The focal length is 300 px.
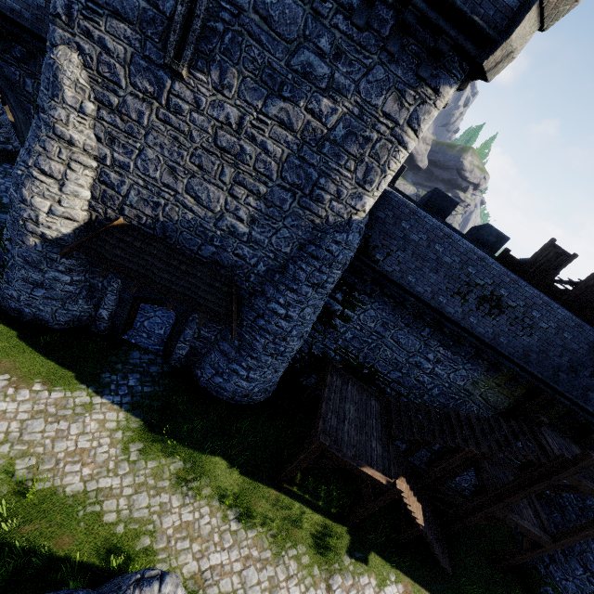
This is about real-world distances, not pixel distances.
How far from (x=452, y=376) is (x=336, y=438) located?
22.6 ft

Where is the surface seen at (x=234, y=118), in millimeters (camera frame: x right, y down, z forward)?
(-1755, -5005, 8320)

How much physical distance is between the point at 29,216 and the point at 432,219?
13.4 m

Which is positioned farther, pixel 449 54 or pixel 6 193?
pixel 6 193

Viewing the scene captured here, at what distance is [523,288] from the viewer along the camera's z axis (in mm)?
10867

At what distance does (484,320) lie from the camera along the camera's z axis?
11.7 metres

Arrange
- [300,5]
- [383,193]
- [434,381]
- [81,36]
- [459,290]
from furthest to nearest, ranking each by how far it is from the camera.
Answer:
[434,381]
[459,290]
[383,193]
[81,36]
[300,5]

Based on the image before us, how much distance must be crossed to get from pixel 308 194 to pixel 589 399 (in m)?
14.1

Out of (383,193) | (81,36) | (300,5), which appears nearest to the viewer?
(300,5)

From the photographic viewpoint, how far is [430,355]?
13422mm

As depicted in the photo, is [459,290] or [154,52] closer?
[154,52]

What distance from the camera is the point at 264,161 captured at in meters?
8.84

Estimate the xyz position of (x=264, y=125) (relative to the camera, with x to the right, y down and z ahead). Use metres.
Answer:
(-0.93, -4.82, 8.37)

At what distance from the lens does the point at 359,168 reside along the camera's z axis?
877 centimetres

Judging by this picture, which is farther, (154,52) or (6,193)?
(6,193)

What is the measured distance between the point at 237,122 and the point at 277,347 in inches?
299

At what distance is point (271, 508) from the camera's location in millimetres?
10352

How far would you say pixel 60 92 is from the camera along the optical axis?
8.09 m

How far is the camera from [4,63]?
10.8 metres

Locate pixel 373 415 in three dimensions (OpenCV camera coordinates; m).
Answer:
(3.09, 4.78, 12.00)

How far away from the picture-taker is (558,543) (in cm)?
1171

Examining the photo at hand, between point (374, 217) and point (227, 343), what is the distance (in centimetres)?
756

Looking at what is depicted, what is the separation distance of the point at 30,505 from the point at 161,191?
30.4 feet
